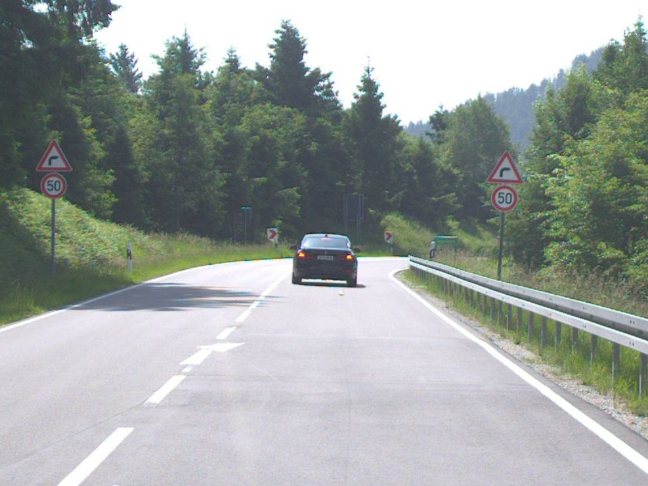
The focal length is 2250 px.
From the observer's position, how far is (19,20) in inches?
2488

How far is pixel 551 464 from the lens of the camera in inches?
580

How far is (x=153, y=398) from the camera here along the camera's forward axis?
19647 millimetres

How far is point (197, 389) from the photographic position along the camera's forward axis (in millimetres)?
20720

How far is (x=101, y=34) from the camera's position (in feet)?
224

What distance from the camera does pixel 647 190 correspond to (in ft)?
191

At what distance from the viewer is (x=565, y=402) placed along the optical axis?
65.7 ft

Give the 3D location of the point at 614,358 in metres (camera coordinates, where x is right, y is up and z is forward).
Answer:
(3.10, -1.22, 23.92)

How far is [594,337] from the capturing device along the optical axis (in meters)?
26.4

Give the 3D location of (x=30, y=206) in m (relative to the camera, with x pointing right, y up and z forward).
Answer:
(-8.51, 1.05, 65.35)

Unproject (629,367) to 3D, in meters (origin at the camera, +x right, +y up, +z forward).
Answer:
(3.16, -1.28, 23.23)

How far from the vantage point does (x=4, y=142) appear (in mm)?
63590
